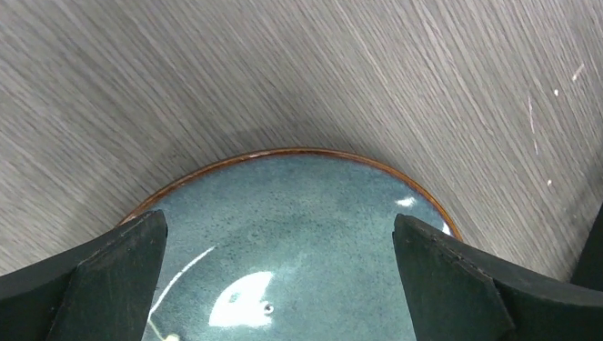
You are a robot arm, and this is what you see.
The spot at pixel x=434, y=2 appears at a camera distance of 20.0 cm.
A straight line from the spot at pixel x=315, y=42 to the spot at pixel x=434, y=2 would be 6.6 cm long.
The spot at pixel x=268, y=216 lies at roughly 18.8 cm from the camera.
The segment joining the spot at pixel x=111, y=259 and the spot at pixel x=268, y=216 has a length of 9.3 cm.
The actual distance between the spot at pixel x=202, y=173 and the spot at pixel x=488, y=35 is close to 16.7 cm.
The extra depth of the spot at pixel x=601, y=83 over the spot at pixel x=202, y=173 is 7.3 cm.
